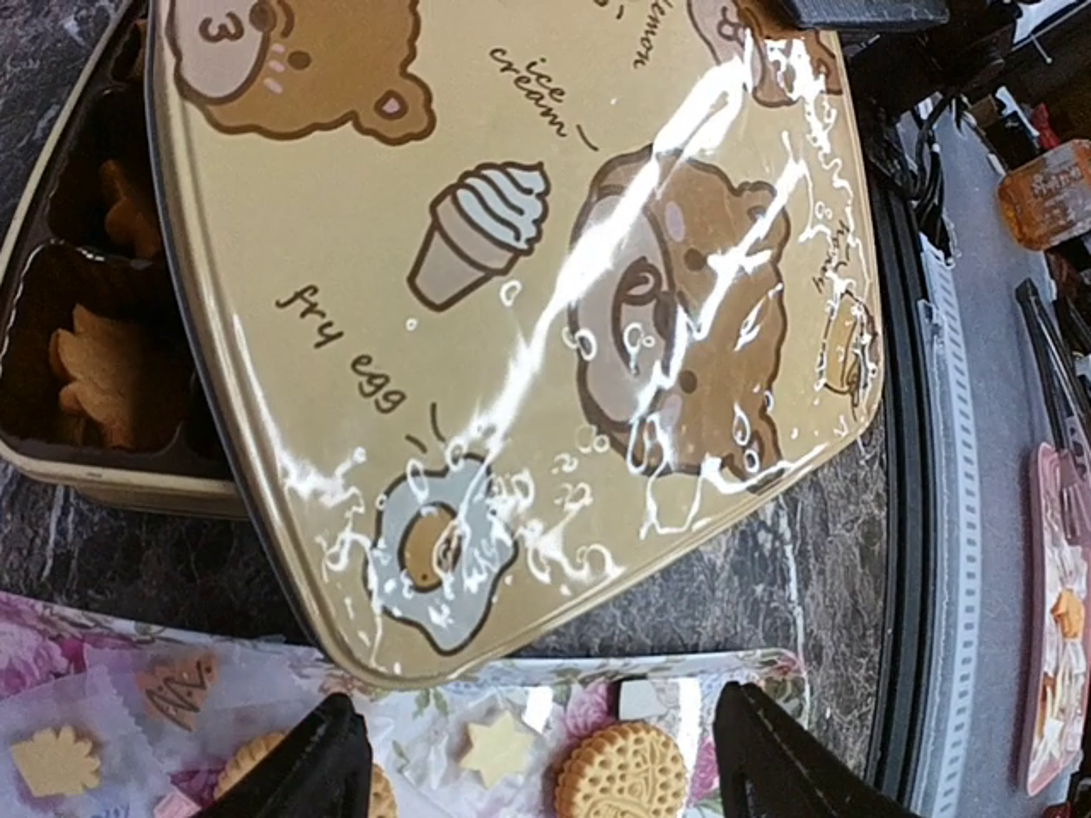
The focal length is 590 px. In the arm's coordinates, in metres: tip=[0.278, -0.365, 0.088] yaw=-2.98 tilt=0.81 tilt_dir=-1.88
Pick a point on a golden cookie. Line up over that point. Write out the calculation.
Golden cookie: pixel (626, 771)
Where the gripper would land: (435, 664)
Error right in the image ≈ 0.056 m
Error up in the image ≈ -0.037 m
Image right, in the arm's axes = (cos(yaw), sin(yaw)) = (cos(-2.98), sin(-2.98)) = (-0.987, -0.161)
Image up, in the arm's axes = (-sin(yaw), cos(yaw)) = (0.161, -0.987)
Move = error right × image right + error up × image up = 0.056 × (-0.987, -0.161) + (-0.037) × (0.161, -0.987) = (-0.061, 0.028) m
New position = tip + move = (0.278, -0.365) + (-0.061, 0.028) = (0.217, -0.337) m
Distance to move = √((-0.061)² + 0.028²) = 0.067 m
Lined up before moving (within 0.02 m)? 0.067 ≥ 0.02, so no
